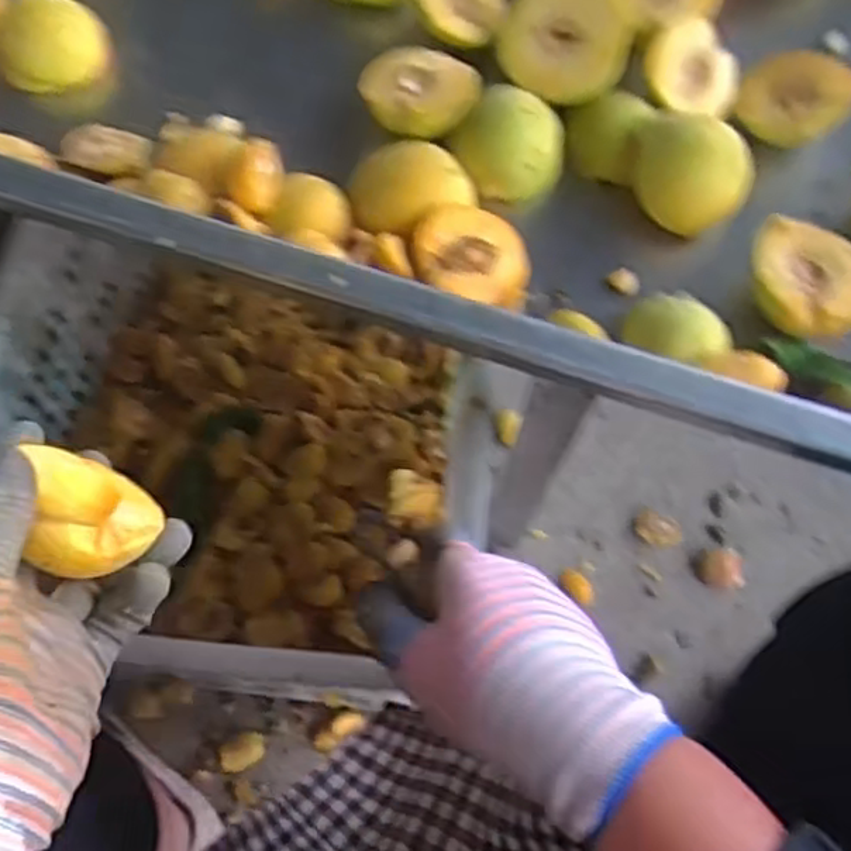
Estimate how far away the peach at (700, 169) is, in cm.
47.3
